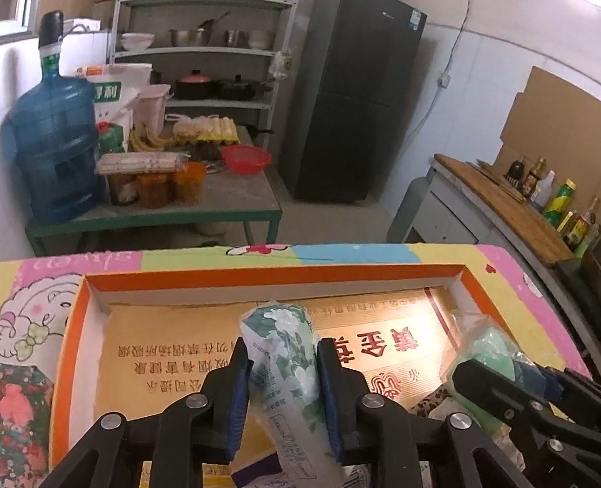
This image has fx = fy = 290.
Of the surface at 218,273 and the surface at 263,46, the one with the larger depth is the surface at 263,46.
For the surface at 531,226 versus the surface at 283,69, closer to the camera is the surface at 531,226.
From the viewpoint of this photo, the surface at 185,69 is 60.2 in away.
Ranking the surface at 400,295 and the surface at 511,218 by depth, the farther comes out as the surface at 511,218.
